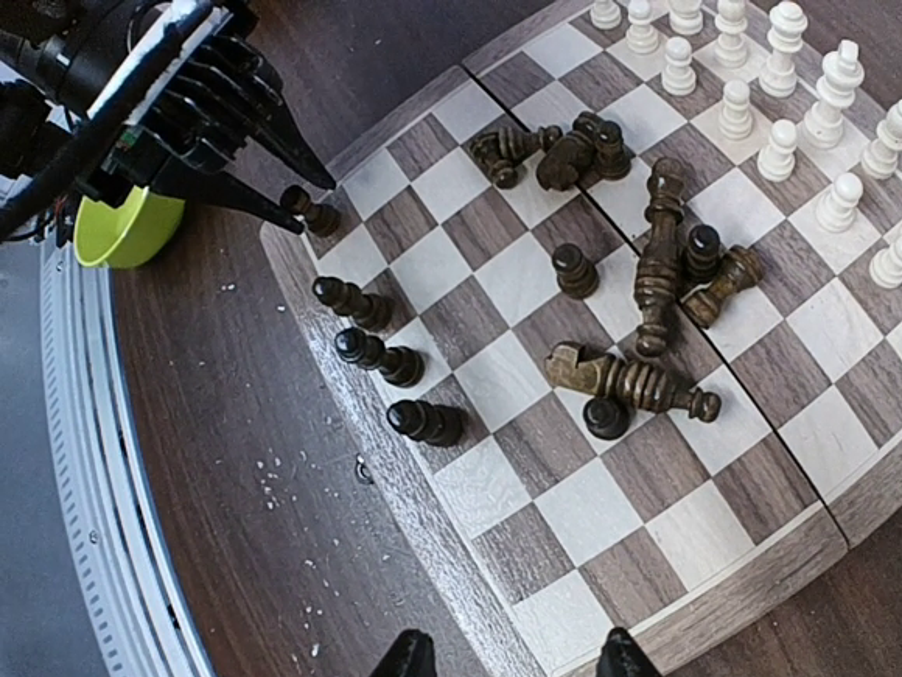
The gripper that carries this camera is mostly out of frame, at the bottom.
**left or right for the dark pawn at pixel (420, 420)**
Left, that's it.

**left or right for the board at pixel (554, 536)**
Right, that's it.

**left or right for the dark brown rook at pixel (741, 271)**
Right, that's it.

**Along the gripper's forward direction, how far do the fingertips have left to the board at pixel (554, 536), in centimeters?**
Close to 8.7 centimeters.

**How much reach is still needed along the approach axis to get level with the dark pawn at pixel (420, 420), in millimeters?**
Close to 93 millimeters.

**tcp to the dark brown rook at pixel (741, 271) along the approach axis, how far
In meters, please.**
0.110 meters along the approach axis.

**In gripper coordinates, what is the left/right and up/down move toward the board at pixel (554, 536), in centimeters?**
In gripper coordinates, pointing the fingers straight at the board at pixel (554, 536) calls for a shift of 1.6 centimeters to the right and 4.6 centimeters down.

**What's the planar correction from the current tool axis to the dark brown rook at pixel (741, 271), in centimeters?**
Move 8.2 centimeters to the right and 4.9 centimeters up.

